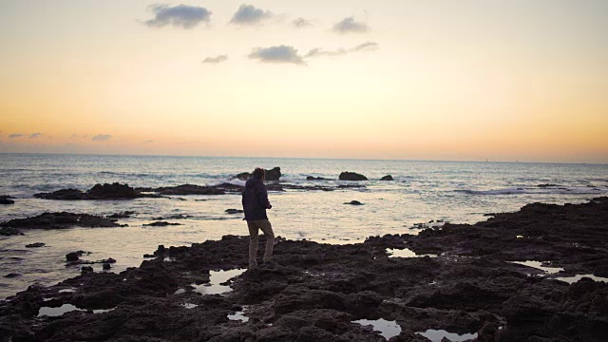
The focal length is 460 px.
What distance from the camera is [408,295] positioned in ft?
26.3

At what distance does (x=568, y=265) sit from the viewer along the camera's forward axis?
34.7ft

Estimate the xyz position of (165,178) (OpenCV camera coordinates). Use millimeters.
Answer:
(-19843, 1023, 66750)

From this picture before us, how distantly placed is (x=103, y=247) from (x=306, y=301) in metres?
9.27

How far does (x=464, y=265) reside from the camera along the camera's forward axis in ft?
31.4

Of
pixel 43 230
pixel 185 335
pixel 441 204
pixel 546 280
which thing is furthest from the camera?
pixel 441 204

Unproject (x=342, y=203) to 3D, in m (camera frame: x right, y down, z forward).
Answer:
(2.56, 2.18, 30.91)

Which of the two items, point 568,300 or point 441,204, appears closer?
point 568,300

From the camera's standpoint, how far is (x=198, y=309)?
7172 mm

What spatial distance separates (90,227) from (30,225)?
84.6 inches

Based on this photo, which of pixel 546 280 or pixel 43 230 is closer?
pixel 546 280

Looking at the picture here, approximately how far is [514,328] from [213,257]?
742 cm

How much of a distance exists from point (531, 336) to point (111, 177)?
65200 mm

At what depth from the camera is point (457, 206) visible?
30484 mm

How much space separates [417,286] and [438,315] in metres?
1.91

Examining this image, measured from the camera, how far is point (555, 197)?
40906 mm

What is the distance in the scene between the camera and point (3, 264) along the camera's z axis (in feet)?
36.7

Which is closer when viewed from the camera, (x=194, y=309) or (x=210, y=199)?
(x=194, y=309)

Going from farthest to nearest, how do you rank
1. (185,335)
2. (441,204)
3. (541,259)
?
1. (441,204)
2. (541,259)
3. (185,335)

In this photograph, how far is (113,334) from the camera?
623cm

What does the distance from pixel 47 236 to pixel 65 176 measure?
49.6 meters

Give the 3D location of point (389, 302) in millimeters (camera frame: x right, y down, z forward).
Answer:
(1384, 2118, 7484)

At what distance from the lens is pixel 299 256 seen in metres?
11.1
